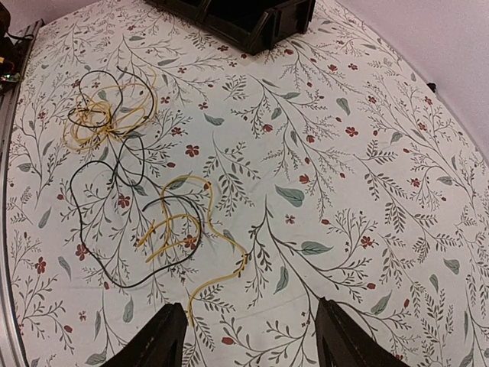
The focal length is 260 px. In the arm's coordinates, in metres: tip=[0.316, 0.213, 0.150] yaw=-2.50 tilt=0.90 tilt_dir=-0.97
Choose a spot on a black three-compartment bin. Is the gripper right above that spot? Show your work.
Black three-compartment bin: at (283, 21)
Going straight down, the gripper lands at: (241, 307)
Offset right in the picture ~ 0.067 m
Offset up in the picture ~ 0.377 m
Picture right, in the arm's axes = (cos(yaw), sin(yaw)) = (cos(-2.50), sin(-2.50)) = (-0.801, -0.598)
Picture up, in the arm's axes = (-sin(yaw), cos(yaw)) = (0.598, -0.801)
Move = offset right * picture right + offset up * picture up = 0.067 * (-0.801, -0.598) + 0.377 * (0.598, -0.801) = (0.172, -0.342) m
New position = tip + move = (0.316, 0.213) + (0.172, -0.342) = (0.488, -0.129) m
Length of the move = sqrt(0.172**2 + (-0.342)**2) = 0.383 m
Lined up (within 0.02 m)? 0.383 >= 0.02, so no
